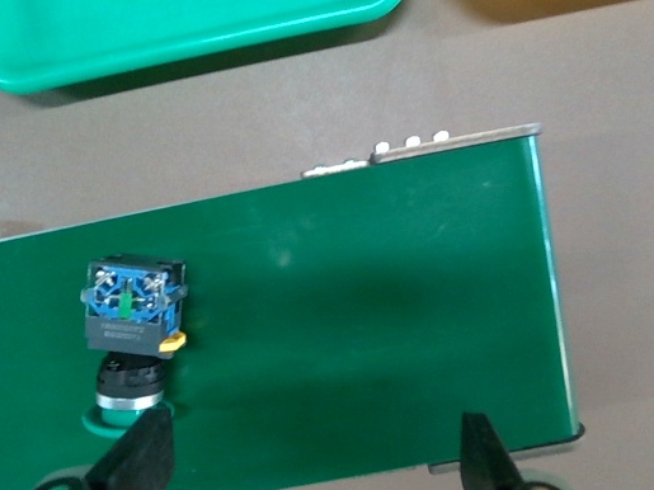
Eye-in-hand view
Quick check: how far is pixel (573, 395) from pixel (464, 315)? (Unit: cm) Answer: 7
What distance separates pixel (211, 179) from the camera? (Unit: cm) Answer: 31
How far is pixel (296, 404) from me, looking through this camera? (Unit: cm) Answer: 24
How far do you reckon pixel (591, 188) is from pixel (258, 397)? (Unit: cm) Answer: 23
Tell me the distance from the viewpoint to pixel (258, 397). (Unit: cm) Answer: 24
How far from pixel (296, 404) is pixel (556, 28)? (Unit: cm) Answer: 26
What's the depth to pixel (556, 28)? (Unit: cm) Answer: 28
